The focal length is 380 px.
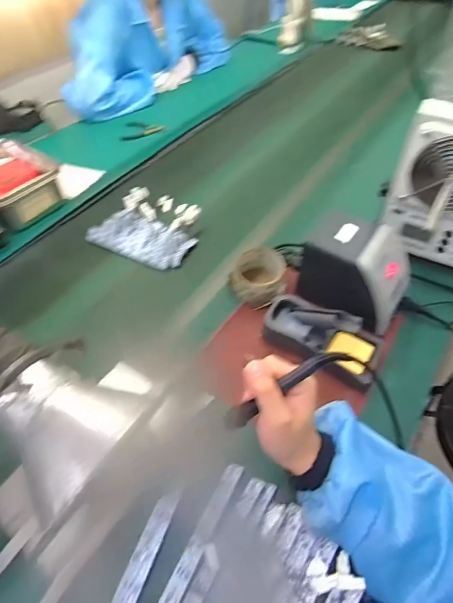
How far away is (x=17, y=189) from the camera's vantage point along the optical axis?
0.739 metres

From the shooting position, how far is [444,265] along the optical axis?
2.089ft

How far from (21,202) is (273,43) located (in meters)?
1.277

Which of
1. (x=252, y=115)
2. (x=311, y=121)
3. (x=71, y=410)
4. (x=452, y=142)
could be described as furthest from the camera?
(x=252, y=115)

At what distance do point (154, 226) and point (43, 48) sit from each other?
2.181 metres

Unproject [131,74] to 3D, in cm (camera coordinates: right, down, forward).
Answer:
(-29.3, -71.1, 113.2)

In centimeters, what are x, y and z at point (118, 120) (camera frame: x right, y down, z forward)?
(-33.7, -56.9, 115.3)

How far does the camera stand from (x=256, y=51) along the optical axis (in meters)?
1.406

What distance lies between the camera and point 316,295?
0.615m

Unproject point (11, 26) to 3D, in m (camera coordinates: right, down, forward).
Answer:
(-1.184, -1.523, 2.007)

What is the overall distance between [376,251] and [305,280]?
124mm

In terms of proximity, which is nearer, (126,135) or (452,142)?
(452,142)

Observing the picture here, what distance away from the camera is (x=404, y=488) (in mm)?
398

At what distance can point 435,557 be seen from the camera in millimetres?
374

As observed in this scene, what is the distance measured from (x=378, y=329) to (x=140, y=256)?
16.90 inches

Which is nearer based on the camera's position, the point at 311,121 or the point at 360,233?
the point at 360,233

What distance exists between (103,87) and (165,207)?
0.567 meters

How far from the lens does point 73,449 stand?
13.63 inches

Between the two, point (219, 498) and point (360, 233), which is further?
point (360, 233)

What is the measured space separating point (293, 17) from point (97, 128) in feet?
3.022

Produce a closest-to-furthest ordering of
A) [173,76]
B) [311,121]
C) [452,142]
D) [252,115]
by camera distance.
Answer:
[452,142], [311,121], [252,115], [173,76]

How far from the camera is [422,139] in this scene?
53.1cm

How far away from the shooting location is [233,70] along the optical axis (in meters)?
1.316
